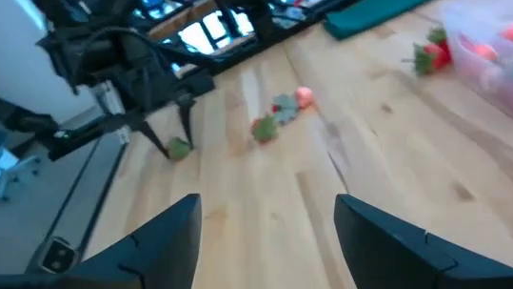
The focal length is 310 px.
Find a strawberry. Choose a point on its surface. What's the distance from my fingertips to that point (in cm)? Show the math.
Where the fingertips would meet: pixel (278, 208), depth ≈ 10.9 cm
Strawberry: pixel (431, 58), depth ≈ 36.2 cm
Forward = object depth - fingertip depth = 36.2 - 10.9 = 25.3 cm
Right of the fingertips ≈ 20.5 cm
Down from the fingertips ≈ -13.2 cm
Distance = sqrt(forward^2 + right^2 + down^2) = sqrt(25.3^2 + 20.5^2 + (-13.2)^2) = 35.1 cm
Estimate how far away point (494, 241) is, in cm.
21.4
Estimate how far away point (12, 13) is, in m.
3.011
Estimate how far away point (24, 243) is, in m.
2.334
